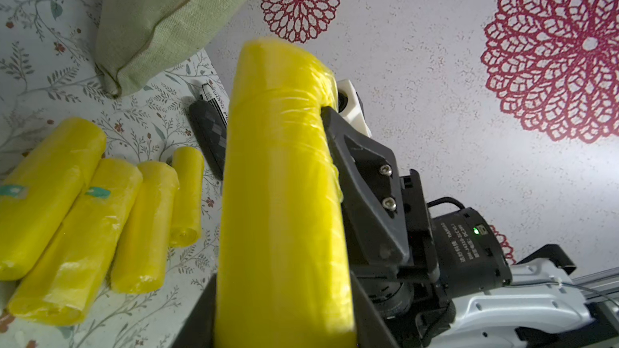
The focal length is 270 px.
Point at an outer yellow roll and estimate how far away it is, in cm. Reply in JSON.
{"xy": [52, 299], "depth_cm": 19.2}
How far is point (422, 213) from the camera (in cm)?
16.1
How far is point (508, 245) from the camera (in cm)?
63.7
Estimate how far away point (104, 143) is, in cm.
28.5
